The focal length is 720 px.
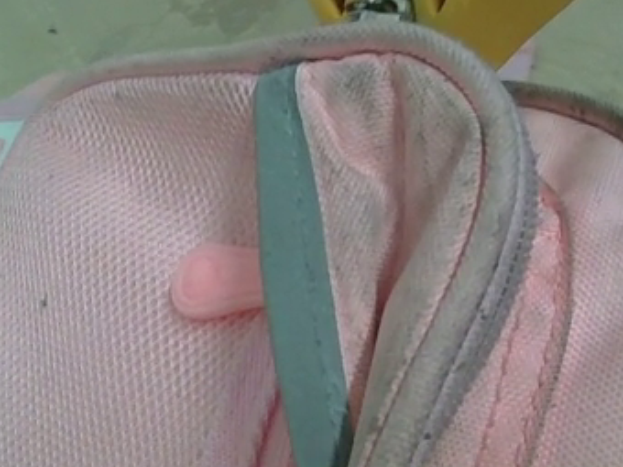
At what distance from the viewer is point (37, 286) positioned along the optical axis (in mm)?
157

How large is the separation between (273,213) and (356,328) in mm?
26

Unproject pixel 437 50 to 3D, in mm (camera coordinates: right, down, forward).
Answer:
(19, -27, 110)

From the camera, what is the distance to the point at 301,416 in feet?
0.31

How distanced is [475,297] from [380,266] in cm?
2.2

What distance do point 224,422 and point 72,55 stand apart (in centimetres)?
37.7

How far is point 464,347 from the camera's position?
3.38 inches

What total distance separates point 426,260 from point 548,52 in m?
0.29

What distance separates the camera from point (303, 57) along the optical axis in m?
0.13

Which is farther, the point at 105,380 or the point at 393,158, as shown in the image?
the point at 105,380

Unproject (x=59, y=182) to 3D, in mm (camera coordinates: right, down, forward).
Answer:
(-56, -11, 163)

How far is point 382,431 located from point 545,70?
0.30 m

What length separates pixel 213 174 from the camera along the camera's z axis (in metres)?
0.14

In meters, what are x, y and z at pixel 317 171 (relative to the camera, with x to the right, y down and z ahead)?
(0.001, -0.010, 0.115)

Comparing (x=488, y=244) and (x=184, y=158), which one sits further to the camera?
(x=184, y=158)

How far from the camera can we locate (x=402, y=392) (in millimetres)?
84

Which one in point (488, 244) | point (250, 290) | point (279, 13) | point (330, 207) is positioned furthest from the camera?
point (279, 13)

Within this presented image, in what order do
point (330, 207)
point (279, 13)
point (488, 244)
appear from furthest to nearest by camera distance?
point (279, 13), point (330, 207), point (488, 244)

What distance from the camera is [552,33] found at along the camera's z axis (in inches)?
14.20

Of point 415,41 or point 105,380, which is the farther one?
point 105,380

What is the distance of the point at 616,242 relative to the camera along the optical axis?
0.400ft

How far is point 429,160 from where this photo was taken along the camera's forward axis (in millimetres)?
108

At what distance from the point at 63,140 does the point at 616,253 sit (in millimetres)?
120
